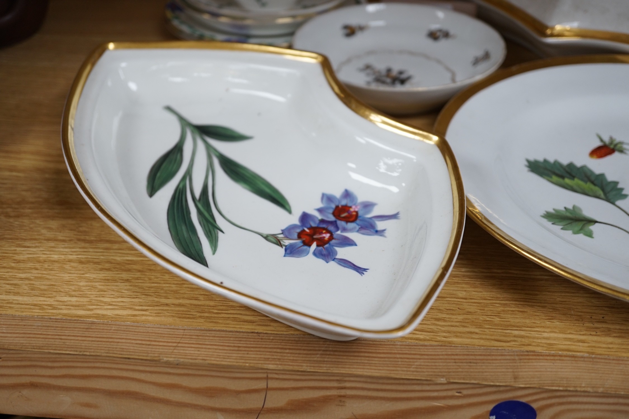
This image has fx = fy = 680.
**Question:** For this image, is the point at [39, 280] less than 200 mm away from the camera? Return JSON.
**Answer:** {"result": false}

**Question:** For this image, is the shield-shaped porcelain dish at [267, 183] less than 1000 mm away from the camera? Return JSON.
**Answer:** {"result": true}

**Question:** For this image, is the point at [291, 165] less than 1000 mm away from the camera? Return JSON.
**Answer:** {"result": true}

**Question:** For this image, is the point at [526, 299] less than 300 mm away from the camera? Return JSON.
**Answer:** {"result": false}

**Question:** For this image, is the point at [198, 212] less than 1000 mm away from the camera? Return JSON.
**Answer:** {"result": true}

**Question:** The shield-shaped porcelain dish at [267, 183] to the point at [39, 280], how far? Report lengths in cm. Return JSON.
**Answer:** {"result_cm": 16.0}

